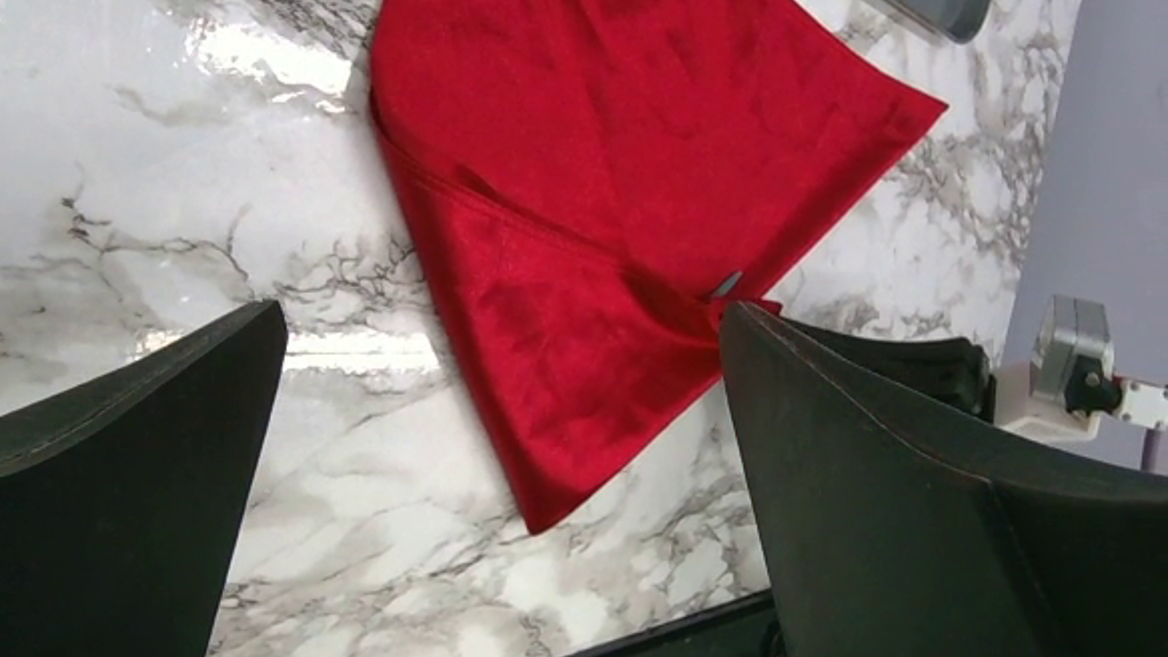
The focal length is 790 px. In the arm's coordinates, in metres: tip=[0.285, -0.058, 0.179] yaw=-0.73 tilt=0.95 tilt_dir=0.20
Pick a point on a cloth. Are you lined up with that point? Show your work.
Cloth: at (618, 127)
Spot straight below the gripper: (213, 215)
Offset right in the picture ~ 0.197 m
Offset up in the picture ~ 0.024 m
Picture right, in the arm's axes = (cos(yaw), sin(yaw)) = (cos(-0.73), sin(-0.73)) = (0.745, -0.667)
Picture up, in the arm's axes = (-sin(yaw), cos(yaw)) = (0.667, 0.745)
Move = offset right * picture right + offset up * picture up = 0.197 * (0.745, -0.667) + 0.024 * (0.667, 0.745) = (0.163, -0.114) m
New position = tip + move = (0.285, -0.058) + (0.163, -0.114) = (0.448, -0.172) m
Distance to move = sqrt(0.163**2 + (-0.114)**2) = 0.199 m
Lined up (within 0.02 m)? 0.199 >= 0.02, so no
